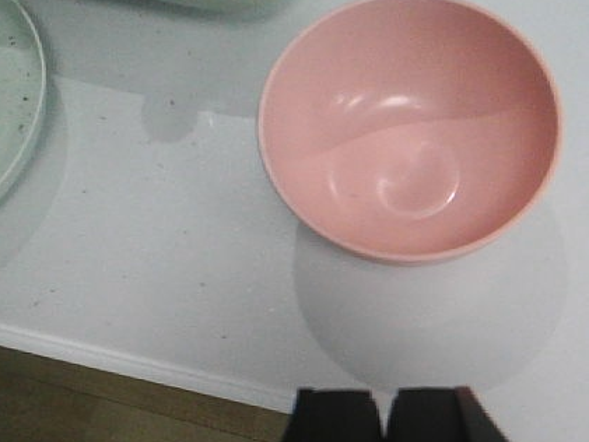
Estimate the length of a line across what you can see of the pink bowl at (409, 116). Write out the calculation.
True size ≈ 13.1 cm
Edges: (310, 27), (508, 225)
Size in pixels = sqrt((508 - 310)^2 + (225 - 27)^2) = 280 px
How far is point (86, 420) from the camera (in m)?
1.095
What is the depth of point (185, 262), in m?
0.347
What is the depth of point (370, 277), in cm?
34.2
